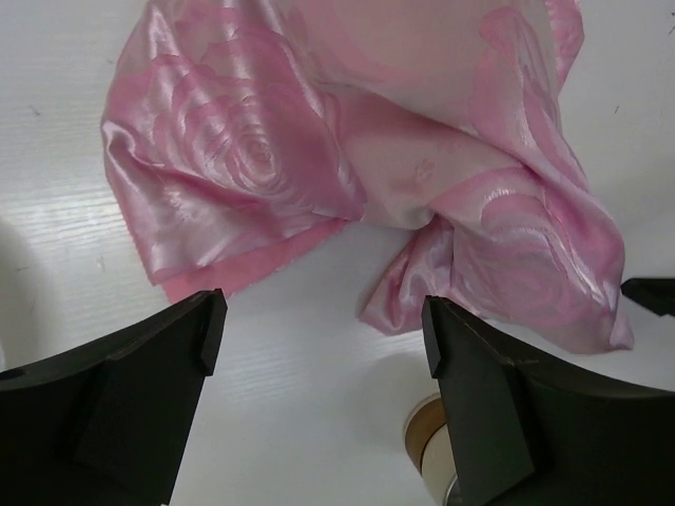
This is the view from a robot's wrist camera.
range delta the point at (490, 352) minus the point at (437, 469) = -192 mm
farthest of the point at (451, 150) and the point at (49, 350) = the point at (49, 350)
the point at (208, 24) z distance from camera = 252 mm
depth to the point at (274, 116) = 267 mm
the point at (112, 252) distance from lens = 258 mm
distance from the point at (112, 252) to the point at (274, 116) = 134 mm
